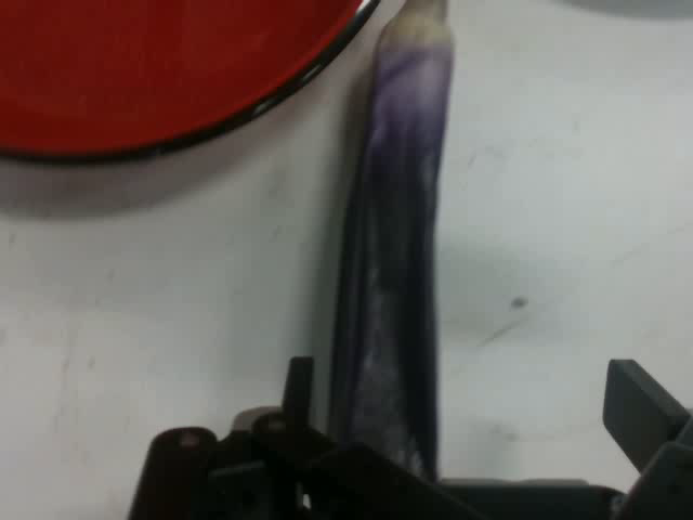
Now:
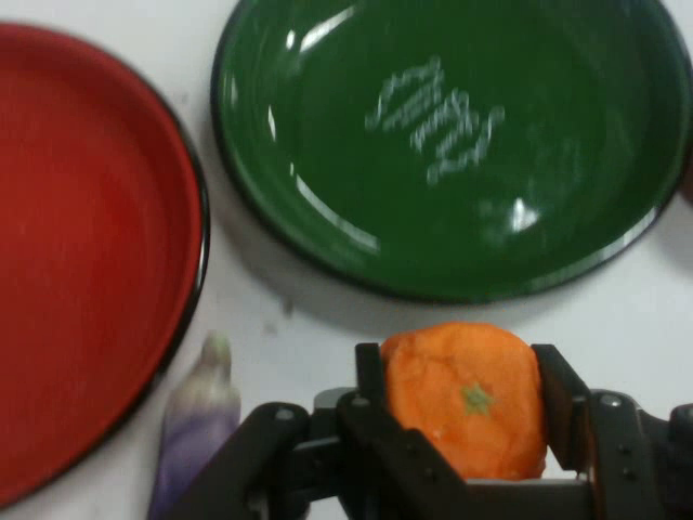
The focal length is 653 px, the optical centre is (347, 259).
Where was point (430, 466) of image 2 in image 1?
on the gripper
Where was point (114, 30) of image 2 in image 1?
out of view
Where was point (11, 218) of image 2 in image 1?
out of view
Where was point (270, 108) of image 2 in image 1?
out of view
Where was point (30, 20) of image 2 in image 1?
out of view
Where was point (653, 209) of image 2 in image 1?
out of view
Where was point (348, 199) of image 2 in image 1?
out of view
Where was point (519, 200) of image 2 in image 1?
out of view
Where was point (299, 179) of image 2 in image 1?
out of view
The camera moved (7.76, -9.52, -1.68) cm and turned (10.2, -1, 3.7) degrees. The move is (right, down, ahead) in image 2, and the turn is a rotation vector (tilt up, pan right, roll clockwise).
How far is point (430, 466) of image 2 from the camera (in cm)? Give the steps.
In image 1: it moves with the camera, so can't triangulate
Estimated depth ≈ 10.4 cm
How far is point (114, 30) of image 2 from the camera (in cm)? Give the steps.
In image 1: out of view, so can't triangulate
Estimated depth ≈ 34.9 cm
